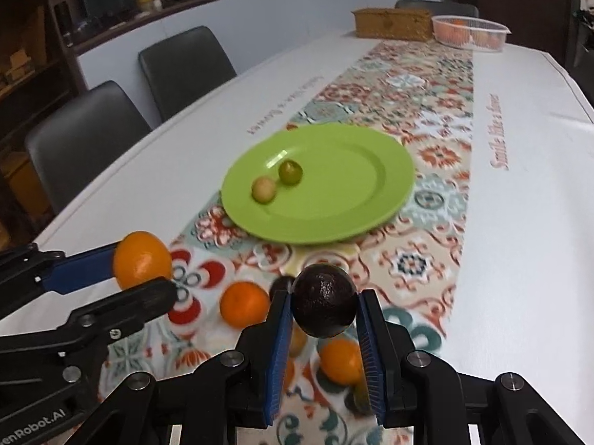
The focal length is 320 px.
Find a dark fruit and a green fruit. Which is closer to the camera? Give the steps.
Dark fruit: at (323, 291), depth: about 11.2 cm
Green fruit: at (289, 172), depth: about 35.4 cm
Comparison: 11.2 < 35.4
Answer: dark fruit
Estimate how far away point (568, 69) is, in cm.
156.6
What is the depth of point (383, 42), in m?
0.894
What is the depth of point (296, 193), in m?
0.356
